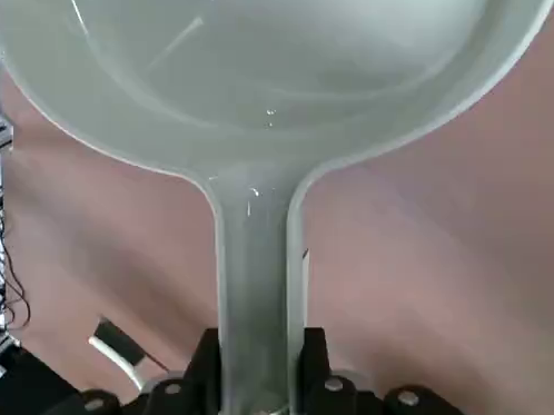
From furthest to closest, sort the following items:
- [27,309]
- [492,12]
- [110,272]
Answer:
[27,309], [110,272], [492,12]

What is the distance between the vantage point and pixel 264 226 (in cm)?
15.1

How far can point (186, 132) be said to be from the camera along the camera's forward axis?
0.19 metres

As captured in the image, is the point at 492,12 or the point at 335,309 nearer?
the point at 492,12

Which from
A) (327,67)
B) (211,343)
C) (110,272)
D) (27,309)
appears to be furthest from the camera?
(27,309)

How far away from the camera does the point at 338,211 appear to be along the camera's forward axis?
58.0cm

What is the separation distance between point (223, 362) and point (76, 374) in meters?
1.68

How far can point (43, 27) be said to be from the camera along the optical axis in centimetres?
18.1

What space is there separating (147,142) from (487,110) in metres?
0.36

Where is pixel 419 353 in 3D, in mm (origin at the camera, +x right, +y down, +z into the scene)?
(224, 228, 673)

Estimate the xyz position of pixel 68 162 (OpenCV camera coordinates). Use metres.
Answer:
(-0.384, -0.082, 0.801)

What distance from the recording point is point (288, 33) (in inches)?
7.82

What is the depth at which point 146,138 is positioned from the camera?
0.18 metres

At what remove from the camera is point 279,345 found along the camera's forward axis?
14.4 centimetres

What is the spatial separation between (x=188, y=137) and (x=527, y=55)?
0.34 metres

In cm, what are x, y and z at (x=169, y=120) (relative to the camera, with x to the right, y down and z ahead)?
(-5.0, -4.0, 20.0)

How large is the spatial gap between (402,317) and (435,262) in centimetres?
13.1

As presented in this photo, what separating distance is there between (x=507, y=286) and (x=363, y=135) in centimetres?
45.4

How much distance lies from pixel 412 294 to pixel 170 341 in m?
0.66

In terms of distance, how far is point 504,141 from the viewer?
16.77 inches

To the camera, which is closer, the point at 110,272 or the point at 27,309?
the point at 110,272

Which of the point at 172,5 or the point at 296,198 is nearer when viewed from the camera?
the point at 296,198

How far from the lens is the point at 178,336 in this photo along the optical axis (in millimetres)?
1017
